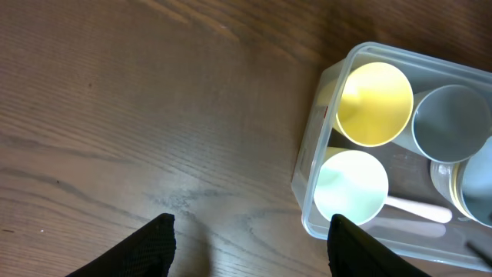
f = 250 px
Is the container at 431,73 less than 10cm from the gripper's fingertips? True or false?
Answer:
False.
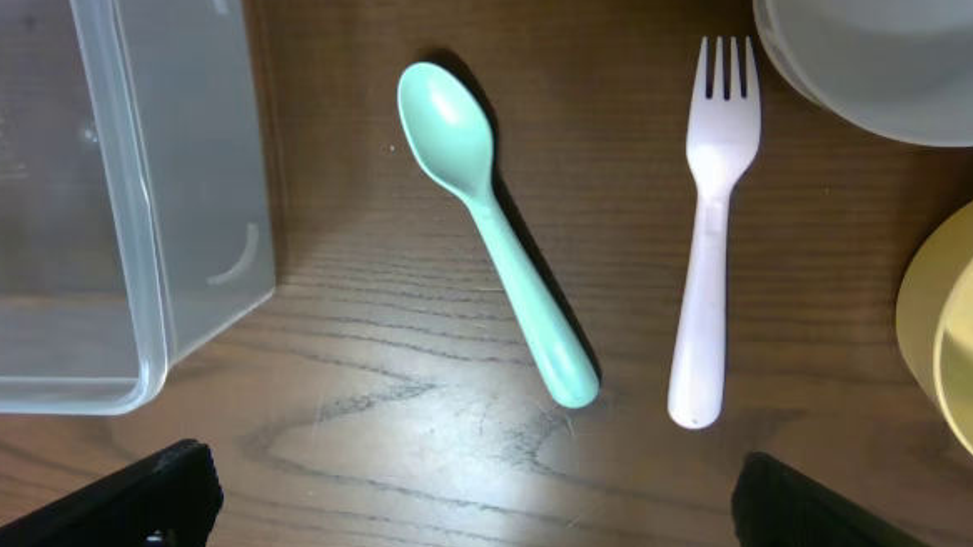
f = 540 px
Is the container at 114,104 less than 20cm from the gripper's fingertips? True or false?
Answer:
True.
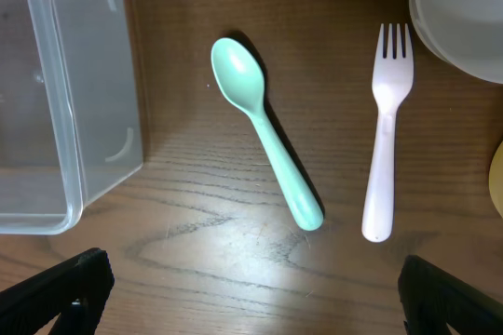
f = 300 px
Is the container at 22,181 less than 16cm from the gripper's fingertips? True or false?
Answer:
False.
